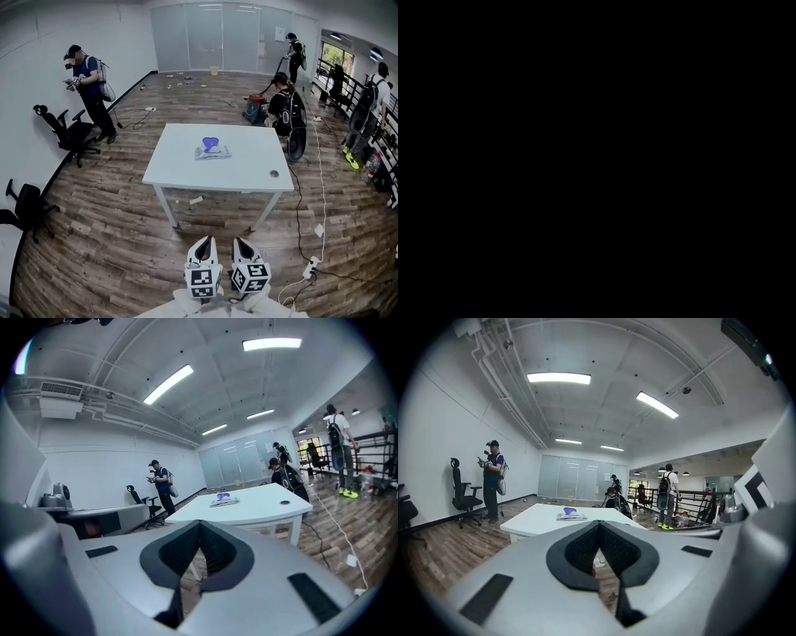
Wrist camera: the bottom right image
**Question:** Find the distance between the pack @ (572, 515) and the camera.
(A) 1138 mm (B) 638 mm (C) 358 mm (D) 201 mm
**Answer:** B

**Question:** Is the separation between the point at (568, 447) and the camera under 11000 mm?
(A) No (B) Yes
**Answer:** B

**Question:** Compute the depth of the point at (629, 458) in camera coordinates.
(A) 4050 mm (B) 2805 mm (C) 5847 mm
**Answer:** C

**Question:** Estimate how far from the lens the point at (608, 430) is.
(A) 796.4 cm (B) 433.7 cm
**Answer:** B

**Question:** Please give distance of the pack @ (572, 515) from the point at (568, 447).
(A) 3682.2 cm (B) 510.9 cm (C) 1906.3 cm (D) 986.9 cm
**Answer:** B

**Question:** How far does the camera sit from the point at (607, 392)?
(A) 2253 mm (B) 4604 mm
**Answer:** A

